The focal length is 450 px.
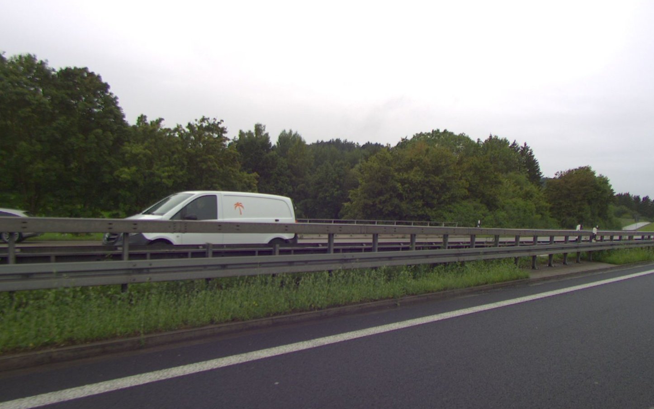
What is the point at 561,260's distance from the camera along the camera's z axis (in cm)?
1724

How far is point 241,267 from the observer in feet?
23.8

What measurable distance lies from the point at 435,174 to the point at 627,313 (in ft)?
121

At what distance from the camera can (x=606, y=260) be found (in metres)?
18.3

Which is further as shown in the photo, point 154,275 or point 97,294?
point 154,275

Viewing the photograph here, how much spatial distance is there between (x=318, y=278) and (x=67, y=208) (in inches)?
865

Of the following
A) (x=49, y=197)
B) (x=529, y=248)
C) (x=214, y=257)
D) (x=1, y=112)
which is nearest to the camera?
(x=214, y=257)

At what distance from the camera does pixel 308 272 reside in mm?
8238

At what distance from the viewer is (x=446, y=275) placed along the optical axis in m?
10.6

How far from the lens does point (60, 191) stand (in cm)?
2475

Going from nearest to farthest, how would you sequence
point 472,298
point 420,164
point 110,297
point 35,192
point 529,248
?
point 110,297 → point 472,298 → point 529,248 → point 35,192 → point 420,164

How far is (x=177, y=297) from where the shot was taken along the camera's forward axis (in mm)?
6670

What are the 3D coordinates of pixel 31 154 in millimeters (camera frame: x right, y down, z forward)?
(-15220, -2468, 23041)

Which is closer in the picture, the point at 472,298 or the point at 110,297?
the point at 110,297

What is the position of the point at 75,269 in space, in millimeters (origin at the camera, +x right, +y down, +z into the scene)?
(-3226, 804, 5686)

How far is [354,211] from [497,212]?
16367 mm

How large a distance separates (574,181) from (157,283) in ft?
233

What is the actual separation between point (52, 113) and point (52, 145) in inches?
83.9

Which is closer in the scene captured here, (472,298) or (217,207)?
(472,298)

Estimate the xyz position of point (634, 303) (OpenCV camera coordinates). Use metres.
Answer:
(6.06, 1.88, 8.87)

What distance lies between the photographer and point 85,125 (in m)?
26.2

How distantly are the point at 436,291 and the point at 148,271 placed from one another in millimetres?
6045

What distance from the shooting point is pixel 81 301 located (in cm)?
577
